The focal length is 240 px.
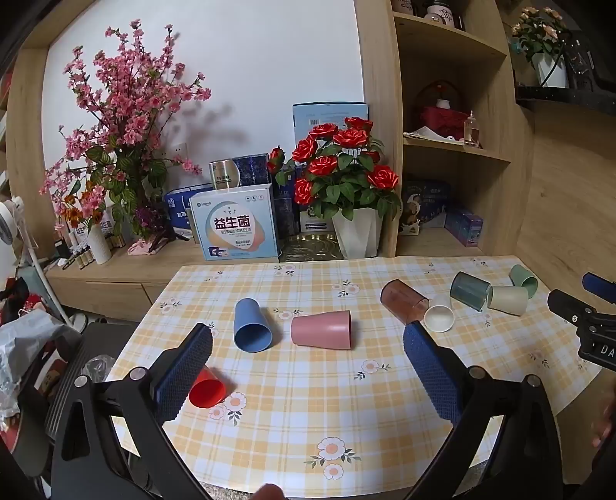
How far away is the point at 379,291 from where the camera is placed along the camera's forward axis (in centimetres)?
56.0

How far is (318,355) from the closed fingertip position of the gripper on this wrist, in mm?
316

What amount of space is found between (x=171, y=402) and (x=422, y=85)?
42.50 inches

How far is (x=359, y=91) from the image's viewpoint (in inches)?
29.27

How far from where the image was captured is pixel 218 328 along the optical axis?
47.7cm

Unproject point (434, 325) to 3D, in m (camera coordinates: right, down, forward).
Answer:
(0.265, 0.147, 0.428)

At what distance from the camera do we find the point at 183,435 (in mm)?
255

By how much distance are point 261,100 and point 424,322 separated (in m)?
0.926

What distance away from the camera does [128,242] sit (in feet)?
3.359

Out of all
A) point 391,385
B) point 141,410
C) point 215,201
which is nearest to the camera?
point 141,410

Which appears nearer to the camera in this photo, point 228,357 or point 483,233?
point 228,357

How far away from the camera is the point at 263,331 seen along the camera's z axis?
0.448 meters

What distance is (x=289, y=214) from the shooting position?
0.871m

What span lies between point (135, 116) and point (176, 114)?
1.287ft

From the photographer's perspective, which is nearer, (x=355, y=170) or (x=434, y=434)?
(x=434, y=434)

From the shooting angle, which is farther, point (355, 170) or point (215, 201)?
point (215, 201)

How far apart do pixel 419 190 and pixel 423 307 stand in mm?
526

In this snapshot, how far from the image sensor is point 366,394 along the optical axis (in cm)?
32.8

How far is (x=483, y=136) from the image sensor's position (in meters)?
0.602

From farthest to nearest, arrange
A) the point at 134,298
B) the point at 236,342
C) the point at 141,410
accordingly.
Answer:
the point at 134,298 → the point at 236,342 → the point at 141,410

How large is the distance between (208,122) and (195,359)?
1015mm

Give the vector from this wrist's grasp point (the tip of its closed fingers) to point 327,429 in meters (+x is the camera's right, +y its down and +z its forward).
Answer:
(0.030, 0.221, 0.150)

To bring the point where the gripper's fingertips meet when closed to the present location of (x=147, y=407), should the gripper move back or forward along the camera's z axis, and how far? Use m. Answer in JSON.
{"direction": "back", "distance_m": 0.080}

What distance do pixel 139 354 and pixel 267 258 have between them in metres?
0.500

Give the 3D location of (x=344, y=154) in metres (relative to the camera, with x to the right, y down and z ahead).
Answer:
(0.086, -0.230, 0.502)

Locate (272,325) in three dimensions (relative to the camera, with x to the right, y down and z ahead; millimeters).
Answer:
(-72, 147, 484)

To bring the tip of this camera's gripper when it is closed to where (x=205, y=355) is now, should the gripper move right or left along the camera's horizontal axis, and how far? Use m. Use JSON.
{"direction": "left", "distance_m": 0.049}
